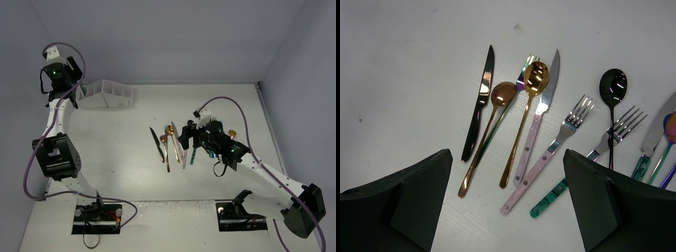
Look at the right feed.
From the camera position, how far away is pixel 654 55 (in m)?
0.316

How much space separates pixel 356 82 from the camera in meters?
0.434

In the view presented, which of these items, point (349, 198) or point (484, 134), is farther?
point (484, 134)

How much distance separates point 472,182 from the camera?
32.7 cm

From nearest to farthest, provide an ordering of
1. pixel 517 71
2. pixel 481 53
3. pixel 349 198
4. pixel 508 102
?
pixel 349 198
pixel 508 102
pixel 517 71
pixel 481 53

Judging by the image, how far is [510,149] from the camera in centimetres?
32.8

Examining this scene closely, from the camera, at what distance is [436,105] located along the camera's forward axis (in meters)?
0.377

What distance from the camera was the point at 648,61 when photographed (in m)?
0.315

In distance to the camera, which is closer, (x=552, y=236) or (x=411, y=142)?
(x=552, y=236)

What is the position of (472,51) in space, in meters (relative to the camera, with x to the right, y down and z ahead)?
(-0.063, -0.139, 0.389)

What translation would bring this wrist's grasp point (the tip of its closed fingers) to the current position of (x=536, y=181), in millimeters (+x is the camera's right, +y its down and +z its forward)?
(45, 63, 158)

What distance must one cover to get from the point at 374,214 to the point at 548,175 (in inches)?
10.46

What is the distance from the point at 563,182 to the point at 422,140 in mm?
248

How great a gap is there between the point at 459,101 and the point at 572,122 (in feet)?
0.641

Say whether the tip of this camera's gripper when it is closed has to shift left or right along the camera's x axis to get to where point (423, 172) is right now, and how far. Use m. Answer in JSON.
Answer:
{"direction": "left", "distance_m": 0.041}

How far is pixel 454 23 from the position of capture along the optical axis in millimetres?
416

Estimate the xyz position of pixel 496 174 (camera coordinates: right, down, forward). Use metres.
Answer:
(-0.015, 0.076, 0.323)

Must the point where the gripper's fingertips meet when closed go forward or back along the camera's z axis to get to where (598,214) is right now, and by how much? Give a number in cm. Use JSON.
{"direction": "back", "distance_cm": 5.8}

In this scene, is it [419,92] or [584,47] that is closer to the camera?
[584,47]

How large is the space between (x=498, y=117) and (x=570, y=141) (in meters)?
0.120

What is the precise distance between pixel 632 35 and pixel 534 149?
0.801ft

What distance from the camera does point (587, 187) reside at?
102mm

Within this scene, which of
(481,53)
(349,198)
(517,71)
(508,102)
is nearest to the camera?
(349,198)

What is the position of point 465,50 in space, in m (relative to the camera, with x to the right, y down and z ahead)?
(-0.078, -0.142, 0.393)

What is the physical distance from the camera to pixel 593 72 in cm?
33.0

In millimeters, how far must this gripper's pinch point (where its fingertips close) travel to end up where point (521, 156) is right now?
171

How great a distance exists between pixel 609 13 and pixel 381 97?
0.451 m
